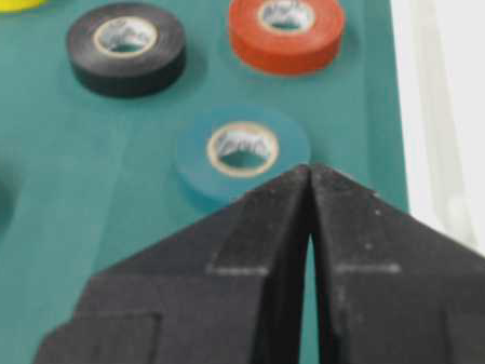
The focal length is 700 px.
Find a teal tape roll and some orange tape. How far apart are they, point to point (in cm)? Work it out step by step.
Teal tape roll: at (237, 147), depth ≈ 38.9 cm
Orange tape: at (285, 23), depth ≈ 46.8 cm
Gap in the image plane ≈ 8.8 cm
Depth gap = 46.8 − 38.9 = 7.9 cm
Total distance = √(gap in the image plane² + depth gap²) = √(8.8² + 7.9²) = 11.8 cm
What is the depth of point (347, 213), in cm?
11.7
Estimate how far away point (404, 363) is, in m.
0.076
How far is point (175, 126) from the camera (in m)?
0.401
